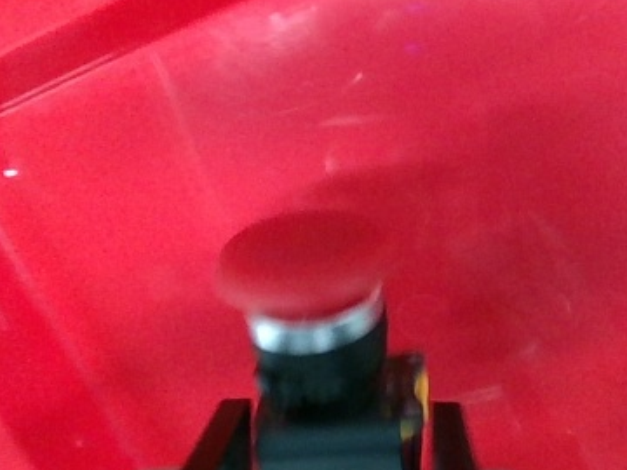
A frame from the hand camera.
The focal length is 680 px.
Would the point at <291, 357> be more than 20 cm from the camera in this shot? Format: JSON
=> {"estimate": false}
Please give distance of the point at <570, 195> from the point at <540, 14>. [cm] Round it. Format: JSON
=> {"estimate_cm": 5}
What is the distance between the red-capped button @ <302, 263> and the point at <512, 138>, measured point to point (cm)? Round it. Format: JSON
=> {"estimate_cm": 8}
